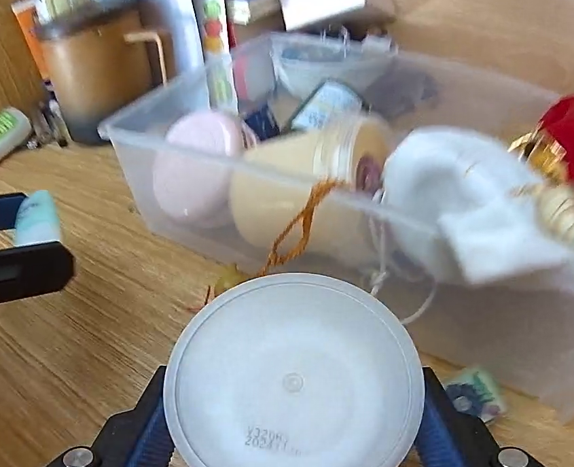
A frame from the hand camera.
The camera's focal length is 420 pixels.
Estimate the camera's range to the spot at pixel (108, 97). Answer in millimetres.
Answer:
304mm
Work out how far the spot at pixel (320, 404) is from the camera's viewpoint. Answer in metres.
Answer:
0.089m
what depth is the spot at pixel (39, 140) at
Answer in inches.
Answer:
14.0in
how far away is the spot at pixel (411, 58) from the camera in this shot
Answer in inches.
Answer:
9.7in
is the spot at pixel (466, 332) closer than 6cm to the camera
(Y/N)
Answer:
N
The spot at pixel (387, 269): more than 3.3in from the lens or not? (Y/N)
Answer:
Y
